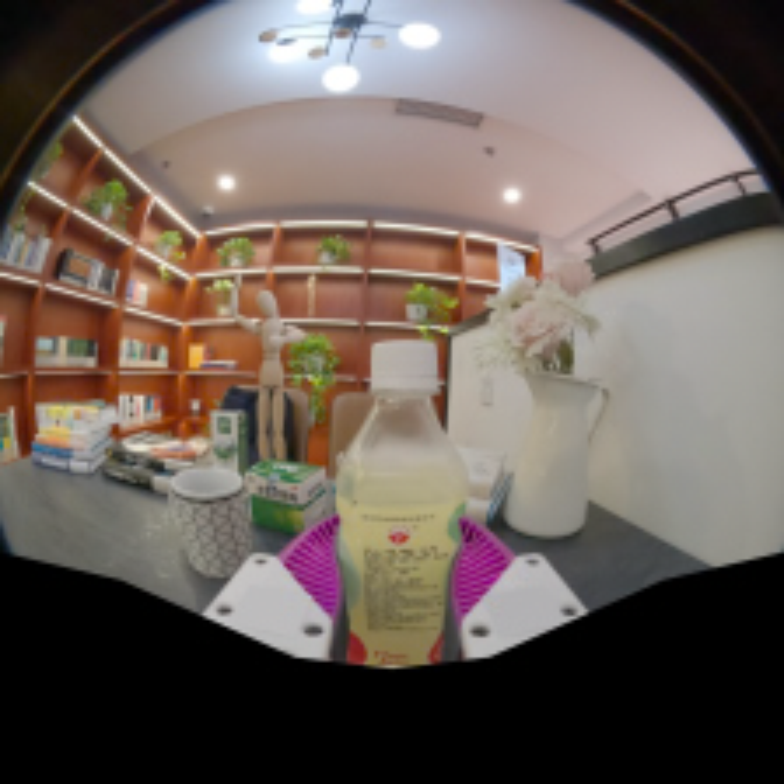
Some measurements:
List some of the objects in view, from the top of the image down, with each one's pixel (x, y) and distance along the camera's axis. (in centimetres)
green potted plant: [169, 246]; 175.5 cm
green potted plant: [236, 250]; 213.8 cm
green potted plant: [330, 250]; 225.4 cm
pale pink flower: [575, 278]; 36.7 cm
wooden bookshelf: [348, 281]; 244.1 cm
green potted plant: [218, 288]; 222.5 cm
green potted plant: [425, 306]; 235.5 cm
wooden mannequin figure: [267, 323]; 43.4 cm
green potted plant: [313, 362]; 228.7 cm
chair: [348, 411]; 105.5 cm
chair: [302, 418]; 116.8 cm
green and white box: [225, 428]; 43.5 cm
green and white box: [295, 484]; 33.0 cm
white pitcher vase: [547, 498]; 32.4 cm
white patterned cup: [208, 509]; 21.4 cm
green and white box: [264, 512]; 34.0 cm

